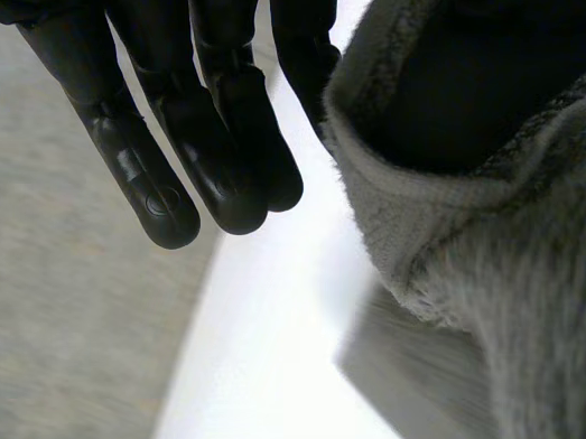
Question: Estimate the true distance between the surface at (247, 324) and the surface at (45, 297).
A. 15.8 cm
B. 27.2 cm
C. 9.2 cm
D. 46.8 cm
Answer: B.

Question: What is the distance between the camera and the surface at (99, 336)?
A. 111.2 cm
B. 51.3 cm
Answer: B.

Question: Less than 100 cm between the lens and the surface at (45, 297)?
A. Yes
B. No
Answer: A.

